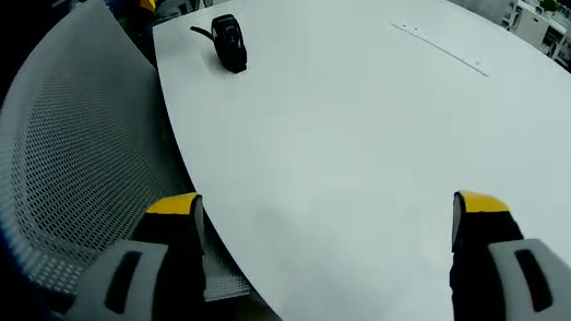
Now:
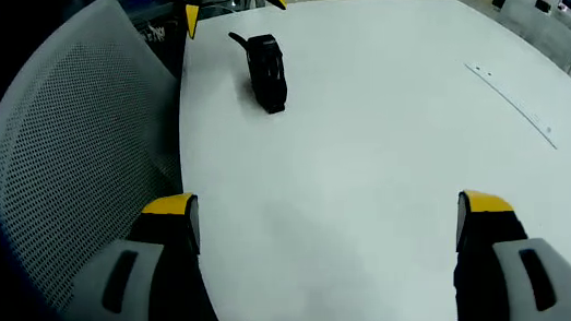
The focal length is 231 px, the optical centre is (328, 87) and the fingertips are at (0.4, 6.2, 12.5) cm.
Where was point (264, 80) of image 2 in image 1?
[227, 47]
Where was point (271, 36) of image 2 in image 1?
[230, 15]
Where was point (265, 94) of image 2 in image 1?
[229, 58]
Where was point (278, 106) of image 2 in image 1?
[241, 66]
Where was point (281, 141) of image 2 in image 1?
[249, 102]
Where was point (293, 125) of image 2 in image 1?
[258, 91]
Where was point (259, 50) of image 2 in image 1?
[221, 25]
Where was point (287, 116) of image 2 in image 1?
[251, 82]
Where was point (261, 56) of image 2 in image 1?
[224, 29]
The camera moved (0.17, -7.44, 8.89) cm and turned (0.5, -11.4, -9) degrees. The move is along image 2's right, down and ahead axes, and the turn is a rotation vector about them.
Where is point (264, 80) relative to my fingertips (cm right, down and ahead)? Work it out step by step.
Same point in image 1: (227, 47)
Lens distortion: too large to triangulate
Depth ~ 28.8 cm
Right of the camera ~ -8.1 cm
Down from the camera ~ -1.0 cm
From the fingertips = (right, down, depth) - fingertips = (-8.1, -1.0, 28.8) - (0.4, 6.2, 12.5) = (-8.5, -7.2, 16.3) cm
Would the fingertips close on that exact spot? no
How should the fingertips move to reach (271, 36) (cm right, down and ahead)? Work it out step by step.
Same point in image 1: (230, 15)
Lens distortion: too large to triangulate
Depth ~ 31.3 cm
Right of the camera ~ -8.0 cm
Down from the camera ~ -7.2 cm
From the fingertips = (right, down, depth) - fingertips = (-8.0, -7.2, 31.3) - (0.4, 6.2, 12.5) = (-8.4, -13.4, 18.8) cm
Would the fingertips close on that exact spot? no
